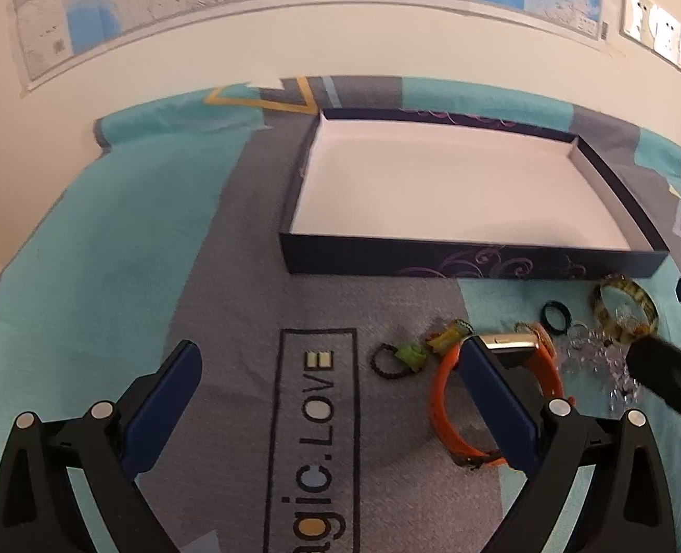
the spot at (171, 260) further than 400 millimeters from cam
No
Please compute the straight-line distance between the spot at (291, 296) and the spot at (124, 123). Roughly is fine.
383 millimeters
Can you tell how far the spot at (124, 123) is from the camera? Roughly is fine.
332 millimeters
